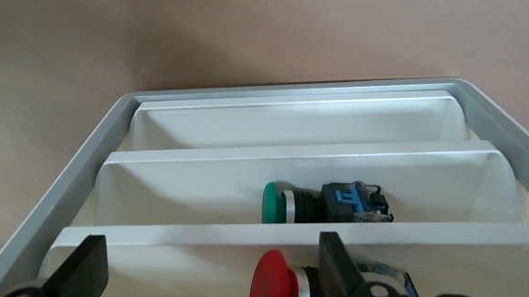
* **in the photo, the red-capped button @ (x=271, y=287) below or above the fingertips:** Below
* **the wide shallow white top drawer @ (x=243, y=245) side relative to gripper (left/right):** Right
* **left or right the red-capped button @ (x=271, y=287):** Right
